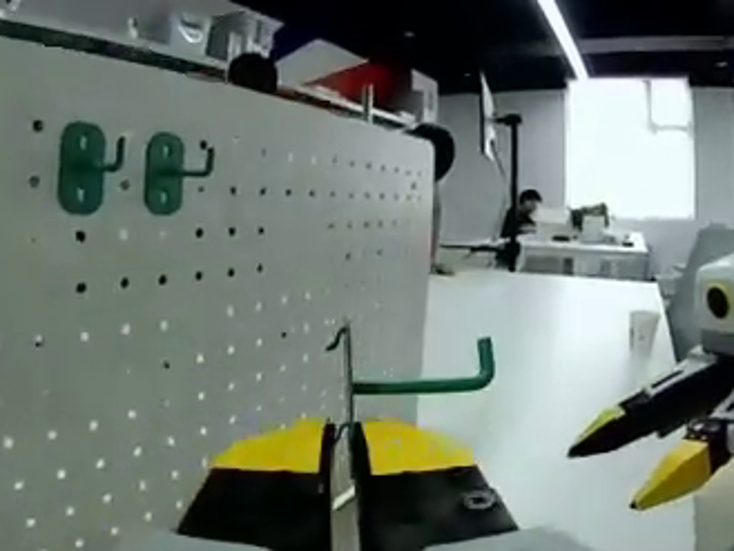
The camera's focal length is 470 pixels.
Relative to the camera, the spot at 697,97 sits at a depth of 4388mm.
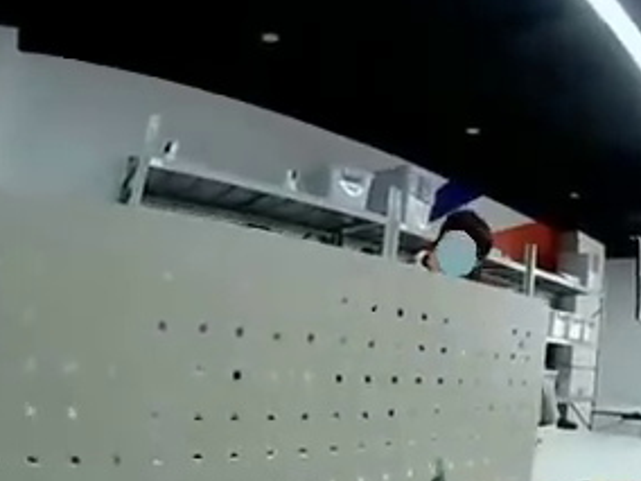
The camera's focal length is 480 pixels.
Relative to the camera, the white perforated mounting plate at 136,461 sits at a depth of 243mm.
